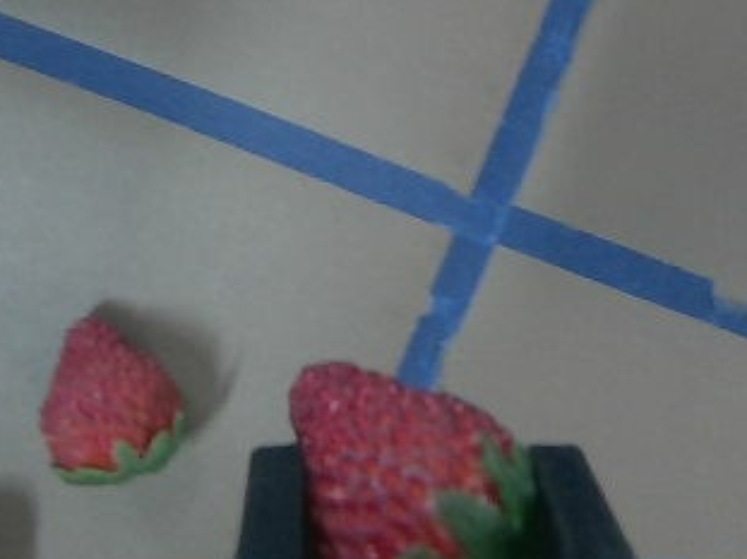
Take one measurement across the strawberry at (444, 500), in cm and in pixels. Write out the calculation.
True span ≈ 2.8 cm
Endpoints: (309, 518), (535, 489)
Apparent span = √((535 - 309)² + (518 - 489)²) = 228 px
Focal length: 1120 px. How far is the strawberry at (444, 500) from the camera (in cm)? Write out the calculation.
Distance from the camera = focal length × true span / apparent span = 1120 × 2.8 / 228 = 13.8 cm
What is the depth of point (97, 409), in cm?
23.9
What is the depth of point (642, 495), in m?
0.262
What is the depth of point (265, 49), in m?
0.249
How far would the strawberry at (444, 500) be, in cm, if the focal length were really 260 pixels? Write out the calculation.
Distance from the camera = focal length × true span / apparent span = 260 × 2.8 / 228 = 3.2 cm
